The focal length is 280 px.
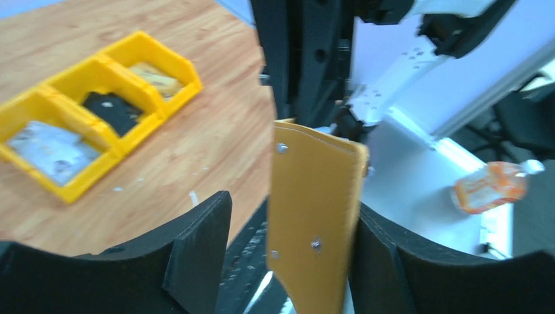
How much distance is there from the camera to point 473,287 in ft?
0.145

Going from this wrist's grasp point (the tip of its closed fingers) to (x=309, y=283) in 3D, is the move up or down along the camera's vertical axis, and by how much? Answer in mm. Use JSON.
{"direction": "down", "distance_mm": 42}

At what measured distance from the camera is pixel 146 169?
1.810ft

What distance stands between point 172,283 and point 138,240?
20 millimetres

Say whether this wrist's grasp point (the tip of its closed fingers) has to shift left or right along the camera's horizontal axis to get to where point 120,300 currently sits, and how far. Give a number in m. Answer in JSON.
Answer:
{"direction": "left", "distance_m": 0.031}

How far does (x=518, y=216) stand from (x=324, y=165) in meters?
2.765

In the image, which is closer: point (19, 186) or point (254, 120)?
point (19, 186)

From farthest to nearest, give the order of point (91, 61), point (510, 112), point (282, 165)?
point (510, 112)
point (91, 61)
point (282, 165)

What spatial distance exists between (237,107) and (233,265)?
1.230ft

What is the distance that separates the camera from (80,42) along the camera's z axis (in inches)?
25.63

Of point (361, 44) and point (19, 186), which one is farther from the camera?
point (361, 44)

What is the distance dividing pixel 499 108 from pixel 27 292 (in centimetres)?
259.0

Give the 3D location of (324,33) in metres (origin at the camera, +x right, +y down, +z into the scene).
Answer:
(0.026, -0.077, 0.171)

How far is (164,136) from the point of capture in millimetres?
601

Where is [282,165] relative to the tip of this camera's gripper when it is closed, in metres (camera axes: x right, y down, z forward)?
(0.001, -0.015, 0.016)

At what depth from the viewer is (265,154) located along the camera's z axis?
661mm

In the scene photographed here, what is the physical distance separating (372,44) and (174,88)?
569 millimetres

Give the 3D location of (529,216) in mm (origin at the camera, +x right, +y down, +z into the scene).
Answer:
(1966, 453, 2220)

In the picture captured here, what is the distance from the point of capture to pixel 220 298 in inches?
19.00

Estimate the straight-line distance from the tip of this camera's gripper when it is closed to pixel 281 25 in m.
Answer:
0.105

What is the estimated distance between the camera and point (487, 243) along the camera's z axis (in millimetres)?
730

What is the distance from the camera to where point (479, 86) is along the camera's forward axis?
2.426 ft

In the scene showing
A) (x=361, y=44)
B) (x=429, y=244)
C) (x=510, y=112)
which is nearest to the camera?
(x=429, y=244)

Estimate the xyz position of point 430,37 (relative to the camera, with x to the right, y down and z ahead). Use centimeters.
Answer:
(24.8, -20.4, 46.7)

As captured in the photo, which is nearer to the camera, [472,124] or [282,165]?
[282,165]

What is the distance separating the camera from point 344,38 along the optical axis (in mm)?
197

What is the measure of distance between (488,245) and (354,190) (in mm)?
809
